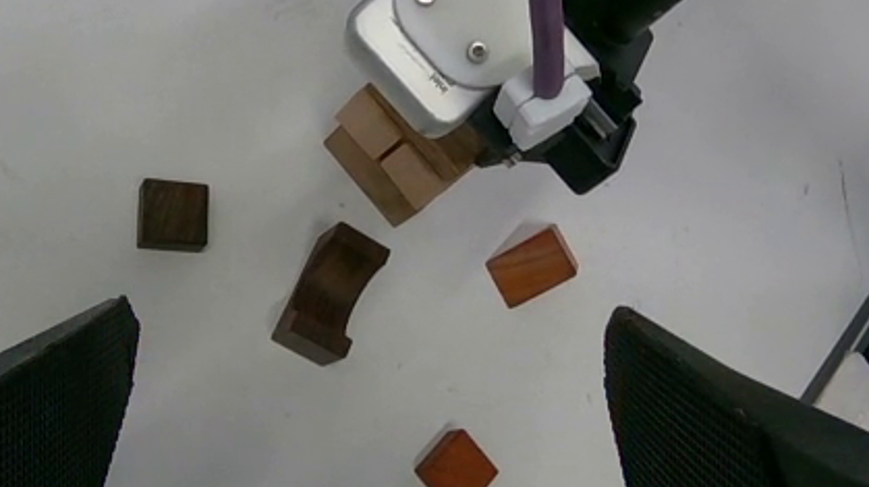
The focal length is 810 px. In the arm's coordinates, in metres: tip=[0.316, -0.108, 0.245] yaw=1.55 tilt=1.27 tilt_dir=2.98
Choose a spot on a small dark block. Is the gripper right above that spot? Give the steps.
Small dark block: pixel (173, 206)
Going straight down, the gripper lands at: (153, 433)
Offset right in the image: about -0.005 m (as if seen from straight overhead; perspective puts the point's pixel right of the landing spot)
Offset up in the image: about 0.099 m
Image right, in the arm's axes = (cos(yaw), sin(yaw)) = (cos(1.55), sin(1.55)) = (0.021, 1.000)
Image up, in the arm's axes = (-sin(yaw), cos(yaw)) = (-1.000, 0.021)
Move = offset right * image right + offset up * image up = -0.005 * (0.021, 1.000) + 0.099 * (-1.000, 0.021) = (-0.099, -0.003) m
Target = tip + move = (0.316, -0.108) + (-0.099, -0.003) = (0.217, -0.111) m
Length of the move = sqrt((-0.099)^2 + (-0.003)^2) = 0.099 m
Lined up (within 0.02 m)? 0.099 >= 0.02, so no
